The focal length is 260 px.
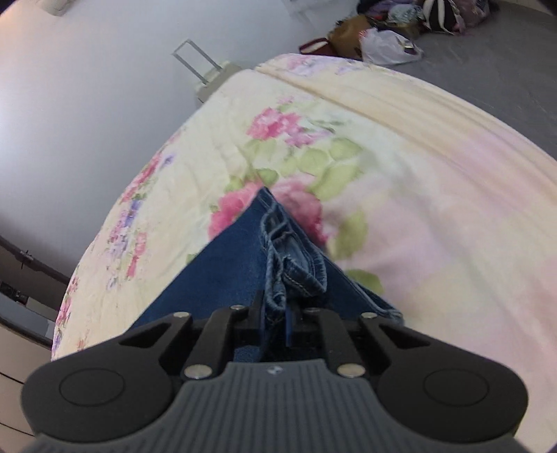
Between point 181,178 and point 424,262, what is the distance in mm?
536

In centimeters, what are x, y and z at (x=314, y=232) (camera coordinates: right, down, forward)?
(3.6, -0.1, 24.5)

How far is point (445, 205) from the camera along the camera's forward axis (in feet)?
0.644

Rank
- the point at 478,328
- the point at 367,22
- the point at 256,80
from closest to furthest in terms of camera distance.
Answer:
the point at 478,328 < the point at 256,80 < the point at 367,22

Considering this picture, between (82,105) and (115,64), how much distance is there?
1.321 ft

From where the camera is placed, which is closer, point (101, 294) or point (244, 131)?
point (244, 131)

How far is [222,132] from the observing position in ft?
1.780

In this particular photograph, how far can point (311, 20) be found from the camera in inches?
60.25

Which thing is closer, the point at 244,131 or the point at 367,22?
the point at 244,131

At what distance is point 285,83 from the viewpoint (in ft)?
1.685

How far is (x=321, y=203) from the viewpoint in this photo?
0.251m

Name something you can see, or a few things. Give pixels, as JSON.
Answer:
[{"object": "bunched hems", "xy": [296, 272]}]

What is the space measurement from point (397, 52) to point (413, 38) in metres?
0.347

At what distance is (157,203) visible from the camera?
59.2 cm

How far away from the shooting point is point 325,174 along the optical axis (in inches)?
10.41

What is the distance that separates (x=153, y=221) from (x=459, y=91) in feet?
4.671

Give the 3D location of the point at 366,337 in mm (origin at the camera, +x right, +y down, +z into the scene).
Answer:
(30, 34, 78)

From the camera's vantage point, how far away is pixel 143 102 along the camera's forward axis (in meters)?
1.565
